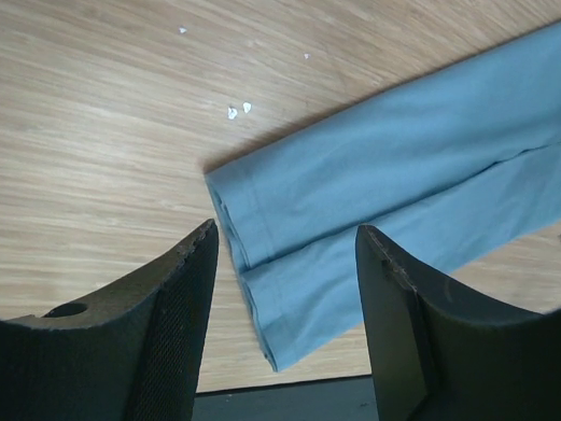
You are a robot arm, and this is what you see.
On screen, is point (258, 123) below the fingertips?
no
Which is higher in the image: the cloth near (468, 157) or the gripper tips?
the cloth near (468, 157)
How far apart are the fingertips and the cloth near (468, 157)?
29.8cm
